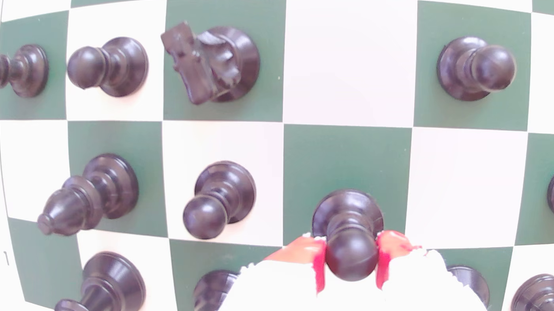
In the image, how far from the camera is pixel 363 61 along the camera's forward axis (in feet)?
0.440

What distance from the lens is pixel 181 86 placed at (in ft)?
0.464

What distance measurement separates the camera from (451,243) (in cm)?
14.2

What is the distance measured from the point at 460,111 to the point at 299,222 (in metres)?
0.058

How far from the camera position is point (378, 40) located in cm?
13.3

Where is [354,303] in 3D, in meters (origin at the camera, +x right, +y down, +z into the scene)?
(0.024, 0.048, 0.150)

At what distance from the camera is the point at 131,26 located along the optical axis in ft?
0.459

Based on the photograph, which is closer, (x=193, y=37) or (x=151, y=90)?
(x=193, y=37)

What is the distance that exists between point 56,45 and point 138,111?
1.59 inches

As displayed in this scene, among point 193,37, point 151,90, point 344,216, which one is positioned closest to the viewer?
point 193,37

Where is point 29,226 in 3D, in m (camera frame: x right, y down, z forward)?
(-0.096, 0.027, 0.159)

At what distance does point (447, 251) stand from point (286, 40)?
0.266 feet

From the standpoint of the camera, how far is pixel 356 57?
134 millimetres

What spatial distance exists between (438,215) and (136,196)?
0.095 meters

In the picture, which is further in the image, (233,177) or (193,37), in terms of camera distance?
(233,177)

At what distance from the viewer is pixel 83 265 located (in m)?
0.159

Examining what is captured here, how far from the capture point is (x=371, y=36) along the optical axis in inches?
5.22

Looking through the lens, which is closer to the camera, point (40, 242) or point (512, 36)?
point (512, 36)

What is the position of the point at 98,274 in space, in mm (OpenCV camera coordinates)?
(-62, 40, 148)

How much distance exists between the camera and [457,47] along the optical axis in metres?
0.125

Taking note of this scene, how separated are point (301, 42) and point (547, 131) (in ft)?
0.263

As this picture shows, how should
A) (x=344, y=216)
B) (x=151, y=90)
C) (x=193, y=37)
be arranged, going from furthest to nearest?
(x=151, y=90) > (x=344, y=216) > (x=193, y=37)
